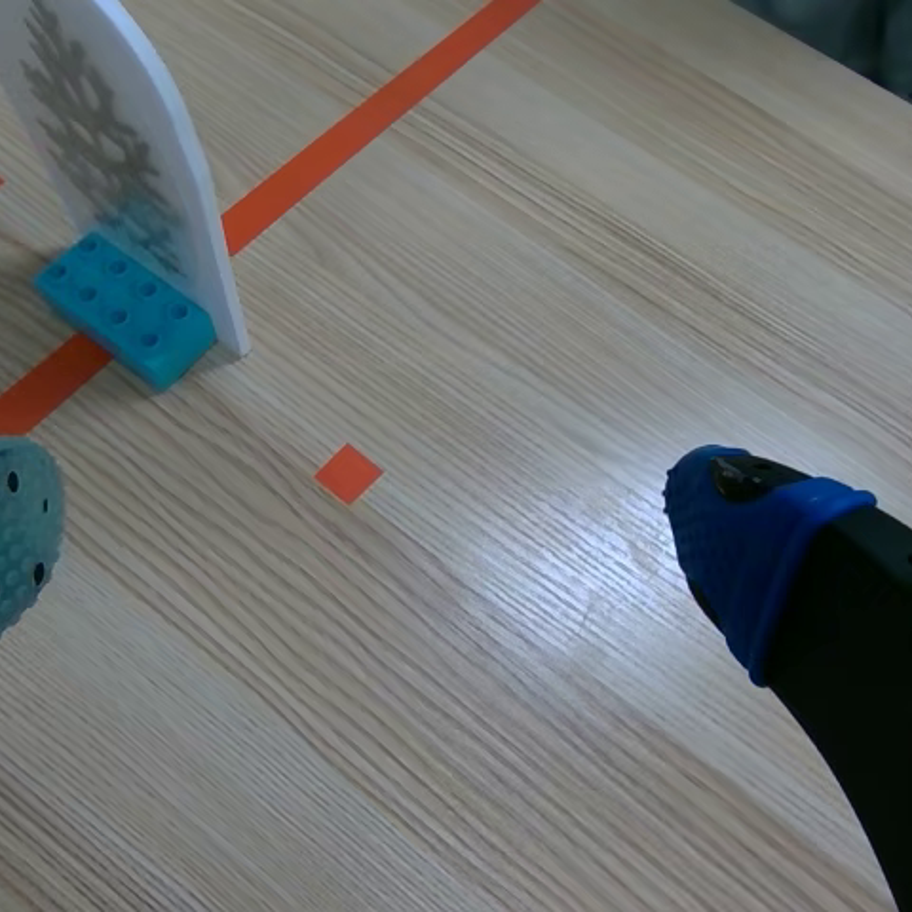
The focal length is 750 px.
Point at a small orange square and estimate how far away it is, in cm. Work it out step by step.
Position in the image: (348, 474)
Edge pixels: (332, 490), (366, 457)
Size in pixels = √((366 − 332)² + (490 − 457)²) = 47 px
True size ≈ 1.9 cm
Depth = focal length × true size ÷ size in pixels = 750 × 1.9 ÷ 47 = 30.3 cm
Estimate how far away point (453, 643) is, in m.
0.277
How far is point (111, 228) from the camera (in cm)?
28.4
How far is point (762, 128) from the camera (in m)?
0.413
